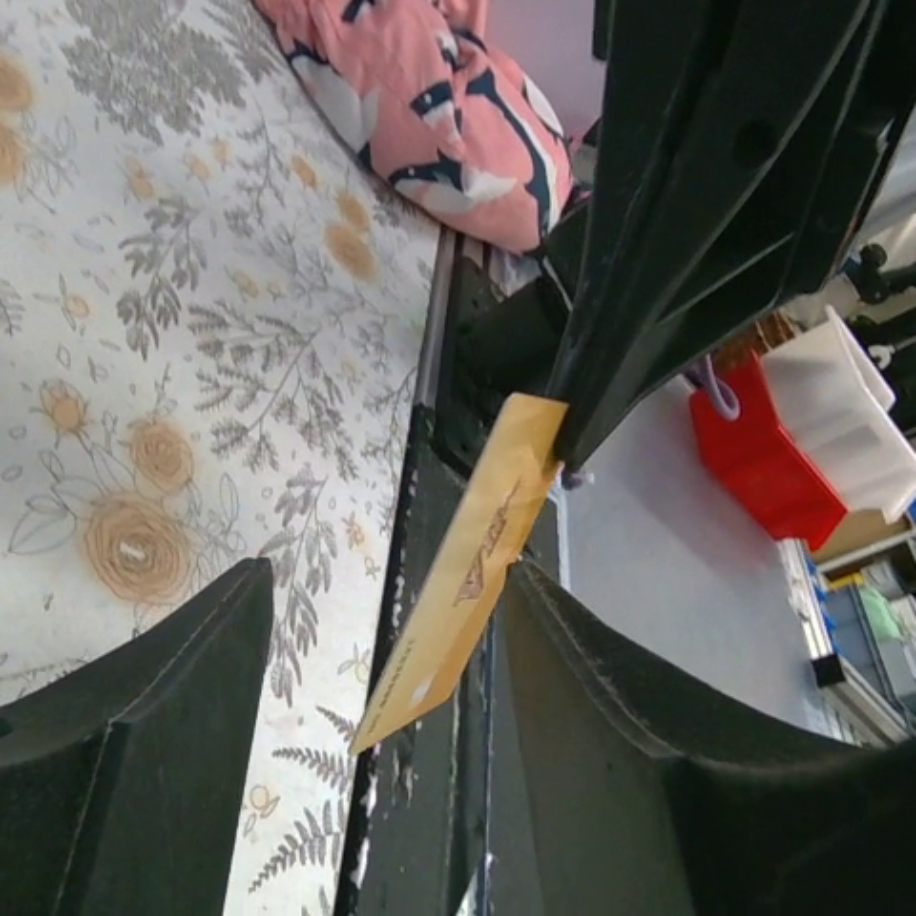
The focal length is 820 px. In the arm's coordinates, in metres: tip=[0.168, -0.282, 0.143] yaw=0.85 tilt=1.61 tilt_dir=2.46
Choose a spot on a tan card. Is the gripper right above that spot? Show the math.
Tan card: at (489, 529)
Going straight down, the gripper lands at: (46, 783)
Error right in the image ≈ 0.027 m
Error up in the image ≈ 0.022 m
Image right, in the arm's axes = (cos(yaw), sin(yaw)) = (cos(0.85), sin(0.85)) = (0.660, 0.751)
Image up, in the arm's axes = (-sin(yaw), cos(yaw)) = (-0.751, 0.660)
Move = error right × image right + error up × image up = 0.027 × (0.660, 0.751) + 0.022 × (-0.751, 0.660) = (0.001, 0.035) m
Target = tip + move = (0.168, -0.282) + (0.001, 0.035) = (0.169, -0.247) m
Length of the move = √(0.001² + 0.035²) = 0.035 m
Lined up (within 0.02 m)? 0.035 ≥ 0.02, so no
